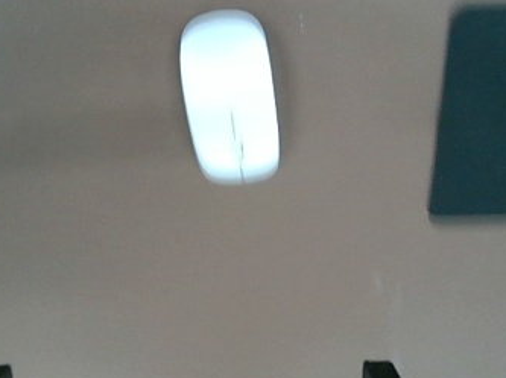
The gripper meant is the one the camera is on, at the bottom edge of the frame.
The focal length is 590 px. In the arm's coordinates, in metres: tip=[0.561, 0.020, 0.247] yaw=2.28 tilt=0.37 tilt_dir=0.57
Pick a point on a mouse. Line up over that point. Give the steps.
Mouse: at (230, 116)
Going straight down, the gripper lands at: (232, 78)
Gap right in the picture ≈ -0.001 m
Gap up in the picture ≈ -0.027 m
Picture right, in the arm's axes = (cos(yaw), sin(yaw)) = (cos(2.28), sin(2.28)) = (-0.651, 0.759)
Picture up, in the arm's axes = (-sin(yaw), cos(yaw)) = (-0.759, -0.651)
Move = gap right × picture right + gap up × picture up = -0.001 × (-0.651, 0.759) + (-0.027) × (-0.759, -0.651) = (0.021, 0.017) m
Goal = tip + move = (0.561, 0.020) + (0.021, 0.017) = (0.582, 0.037) m
Length of the move = √(0.021² + 0.017²) = 0.027 m
Lined up before moving (within 0.02 m)? 0.027 ≥ 0.02, so no
